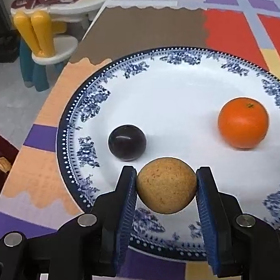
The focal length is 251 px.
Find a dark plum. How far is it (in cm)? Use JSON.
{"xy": [128, 141], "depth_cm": 17.2}
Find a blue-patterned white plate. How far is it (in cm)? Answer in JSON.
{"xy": [181, 77], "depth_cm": 25.1}
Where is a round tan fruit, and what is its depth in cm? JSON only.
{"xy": [167, 191], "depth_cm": 10.0}
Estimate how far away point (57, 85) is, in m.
0.242
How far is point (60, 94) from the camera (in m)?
0.233
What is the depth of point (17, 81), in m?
1.395
